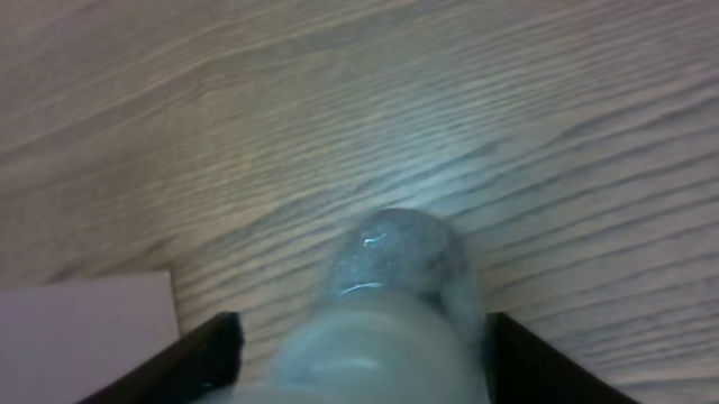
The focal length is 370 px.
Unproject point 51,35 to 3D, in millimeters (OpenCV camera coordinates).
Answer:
(-223, -121, 264)

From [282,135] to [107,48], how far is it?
151mm

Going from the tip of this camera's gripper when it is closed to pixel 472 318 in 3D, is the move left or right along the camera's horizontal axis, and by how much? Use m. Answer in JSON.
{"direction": "right", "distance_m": 0.057}

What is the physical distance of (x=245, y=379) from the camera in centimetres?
20.2

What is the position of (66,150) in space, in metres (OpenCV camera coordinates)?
(-0.199, -0.034, 0.249)

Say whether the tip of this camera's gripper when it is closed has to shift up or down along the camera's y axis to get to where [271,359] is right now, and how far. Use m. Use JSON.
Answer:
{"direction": "down", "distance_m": 0.053}

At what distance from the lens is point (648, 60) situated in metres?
0.175

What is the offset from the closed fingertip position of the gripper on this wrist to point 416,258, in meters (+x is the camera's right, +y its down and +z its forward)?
(0.030, -0.006, 0.089)

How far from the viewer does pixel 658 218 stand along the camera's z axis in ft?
0.548

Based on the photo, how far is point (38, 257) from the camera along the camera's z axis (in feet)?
0.799

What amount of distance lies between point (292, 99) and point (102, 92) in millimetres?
141

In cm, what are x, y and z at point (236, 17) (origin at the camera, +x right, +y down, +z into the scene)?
(-7.6, -11.7, 23.0)

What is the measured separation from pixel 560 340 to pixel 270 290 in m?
0.149

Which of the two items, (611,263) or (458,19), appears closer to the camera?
(611,263)

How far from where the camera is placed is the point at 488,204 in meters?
0.184

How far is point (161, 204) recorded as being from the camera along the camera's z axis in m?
0.227

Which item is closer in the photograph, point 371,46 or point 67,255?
point 371,46

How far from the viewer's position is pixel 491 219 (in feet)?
0.601

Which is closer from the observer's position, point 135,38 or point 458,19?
point 458,19

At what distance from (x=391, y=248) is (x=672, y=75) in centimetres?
15.8

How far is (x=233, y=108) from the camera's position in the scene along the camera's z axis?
0.223 metres

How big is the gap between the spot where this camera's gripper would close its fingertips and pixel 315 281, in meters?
0.108

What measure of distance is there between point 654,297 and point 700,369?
33mm

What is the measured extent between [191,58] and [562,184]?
0.758ft

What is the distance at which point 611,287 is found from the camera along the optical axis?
0.552 feet
